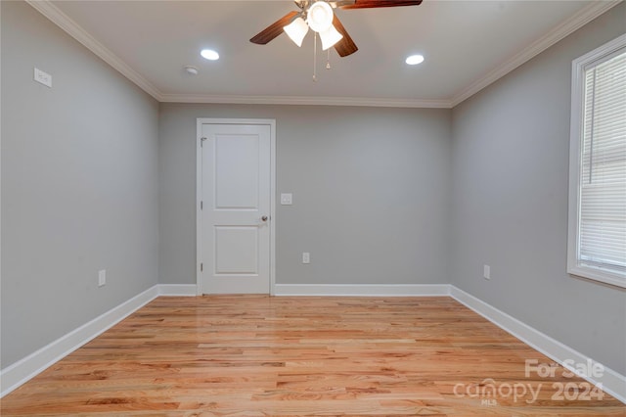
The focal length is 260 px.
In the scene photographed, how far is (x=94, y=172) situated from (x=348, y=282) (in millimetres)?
2743

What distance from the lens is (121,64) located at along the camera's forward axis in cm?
236

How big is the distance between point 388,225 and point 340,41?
2.17 metres

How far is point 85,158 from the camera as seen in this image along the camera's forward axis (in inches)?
80.2

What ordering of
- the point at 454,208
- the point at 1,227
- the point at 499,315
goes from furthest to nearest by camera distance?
the point at 454,208 > the point at 499,315 > the point at 1,227

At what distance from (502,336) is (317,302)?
5.66 feet

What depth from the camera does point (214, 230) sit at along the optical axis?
3.15m

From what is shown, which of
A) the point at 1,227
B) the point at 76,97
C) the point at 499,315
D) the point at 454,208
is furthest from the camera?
the point at 454,208

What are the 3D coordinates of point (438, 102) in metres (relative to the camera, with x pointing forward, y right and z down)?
(3.15, 1.52, -1.29)

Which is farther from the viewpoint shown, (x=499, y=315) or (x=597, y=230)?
(x=499, y=315)

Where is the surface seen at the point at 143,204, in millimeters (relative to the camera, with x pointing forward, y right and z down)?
(2801, -1830, -47)

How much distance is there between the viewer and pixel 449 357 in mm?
1897

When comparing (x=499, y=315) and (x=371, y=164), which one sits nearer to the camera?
(x=499, y=315)

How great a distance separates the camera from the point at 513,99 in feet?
7.50

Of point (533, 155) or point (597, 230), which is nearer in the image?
point (597, 230)

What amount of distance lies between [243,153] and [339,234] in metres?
1.54

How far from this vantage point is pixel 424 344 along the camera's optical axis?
2082mm

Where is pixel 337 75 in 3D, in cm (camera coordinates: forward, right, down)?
(254, 24, -129)

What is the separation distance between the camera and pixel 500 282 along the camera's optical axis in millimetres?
2424

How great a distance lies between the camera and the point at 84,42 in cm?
199

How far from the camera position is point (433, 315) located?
262 cm

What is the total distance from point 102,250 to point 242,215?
136cm

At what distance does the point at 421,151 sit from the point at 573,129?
1.50 meters
